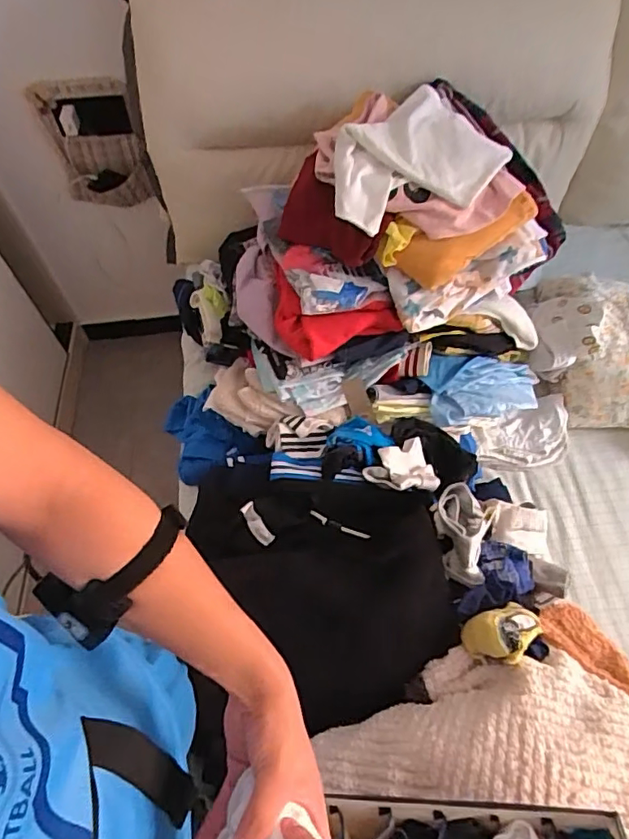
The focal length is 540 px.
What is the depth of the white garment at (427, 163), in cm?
88.6
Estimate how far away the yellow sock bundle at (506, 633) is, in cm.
72.1
